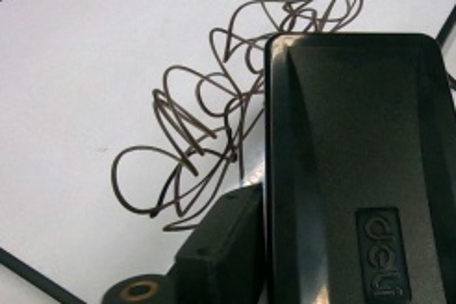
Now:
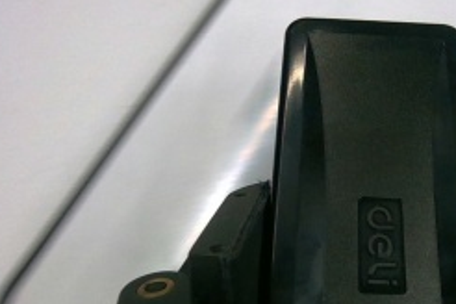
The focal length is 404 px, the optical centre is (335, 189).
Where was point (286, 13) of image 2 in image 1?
out of view
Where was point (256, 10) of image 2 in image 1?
out of view
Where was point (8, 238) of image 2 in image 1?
out of view
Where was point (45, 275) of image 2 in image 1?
out of view
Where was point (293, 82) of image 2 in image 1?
moved
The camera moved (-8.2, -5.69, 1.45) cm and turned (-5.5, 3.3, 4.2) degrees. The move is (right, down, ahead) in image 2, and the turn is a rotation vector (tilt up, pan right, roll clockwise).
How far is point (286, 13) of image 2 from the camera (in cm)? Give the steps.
In image 1: out of view, so can't triangulate
Depth ≈ 14.8 cm
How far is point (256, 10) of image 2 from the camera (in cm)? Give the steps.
In image 1: out of view, so can't triangulate
Depth ≈ 14.8 cm
